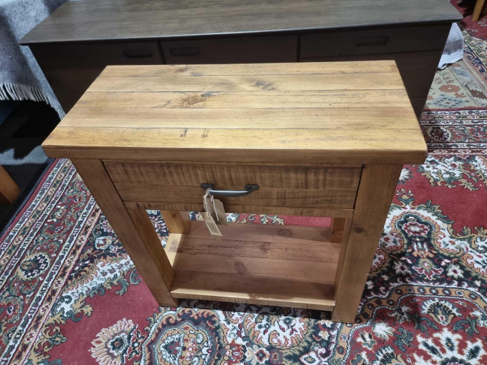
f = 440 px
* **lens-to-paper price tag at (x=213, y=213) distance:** 1024 millimetres.
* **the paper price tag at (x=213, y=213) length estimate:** 108 millimetres.
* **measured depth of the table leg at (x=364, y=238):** 1024 millimetres.
